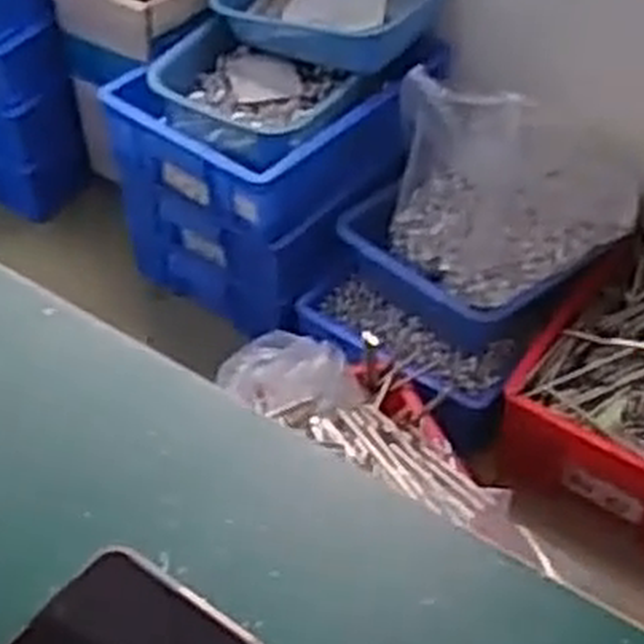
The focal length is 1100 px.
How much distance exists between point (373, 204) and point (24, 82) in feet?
1.731

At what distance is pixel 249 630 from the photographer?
0.443 m

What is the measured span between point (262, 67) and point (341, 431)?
52.8 centimetres

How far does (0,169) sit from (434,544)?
1.317 metres

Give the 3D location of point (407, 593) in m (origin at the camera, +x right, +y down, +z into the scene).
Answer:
(0.036, 0.114, 0.457)

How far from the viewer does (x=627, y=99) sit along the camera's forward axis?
4.713 feet

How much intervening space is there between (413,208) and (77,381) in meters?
0.923

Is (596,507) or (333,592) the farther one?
(596,507)

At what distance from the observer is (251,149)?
1.373m

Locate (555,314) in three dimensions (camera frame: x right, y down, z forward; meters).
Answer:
(0.294, -0.008, 1.397)

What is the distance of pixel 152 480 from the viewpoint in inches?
19.52

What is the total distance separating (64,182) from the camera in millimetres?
1697

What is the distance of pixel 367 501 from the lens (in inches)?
19.00

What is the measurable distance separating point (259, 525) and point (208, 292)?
1.054 meters

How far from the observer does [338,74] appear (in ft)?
4.749

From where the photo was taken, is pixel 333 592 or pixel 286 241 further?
pixel 286 241

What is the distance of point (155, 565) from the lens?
0.463 m

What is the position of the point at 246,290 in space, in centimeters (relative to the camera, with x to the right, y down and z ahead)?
(-10.0, -4.0, 144.5)

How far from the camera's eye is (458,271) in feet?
4.482

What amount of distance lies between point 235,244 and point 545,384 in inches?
16.90
